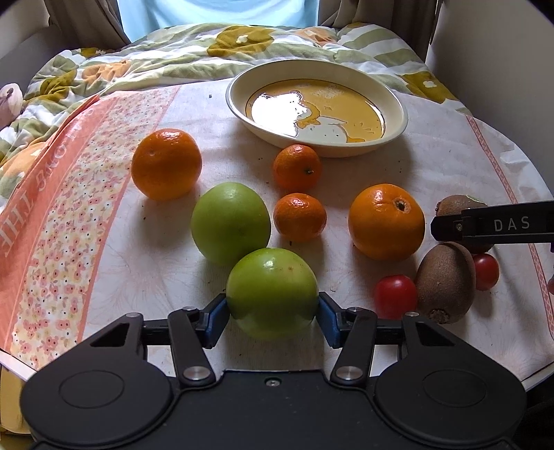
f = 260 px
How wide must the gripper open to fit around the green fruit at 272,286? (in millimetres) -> 47 millimeters
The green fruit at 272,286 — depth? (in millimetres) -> 119 millimeters
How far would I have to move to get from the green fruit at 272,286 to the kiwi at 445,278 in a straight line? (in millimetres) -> 117 millimeters
